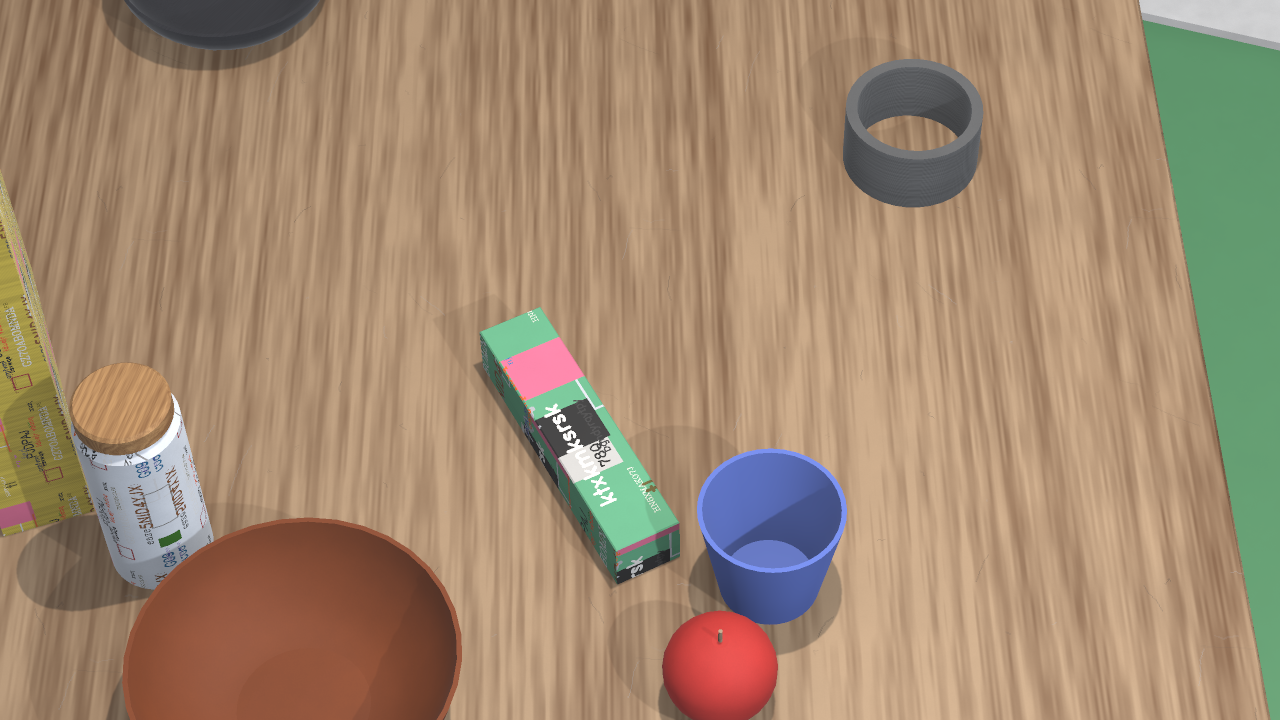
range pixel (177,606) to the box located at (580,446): 0.8ft
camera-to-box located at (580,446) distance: 5.2ft
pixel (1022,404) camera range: 5.4ft
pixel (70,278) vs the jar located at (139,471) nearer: The jar located at (139,471)
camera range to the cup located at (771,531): 5.2ft
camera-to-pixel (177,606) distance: 5.0ft
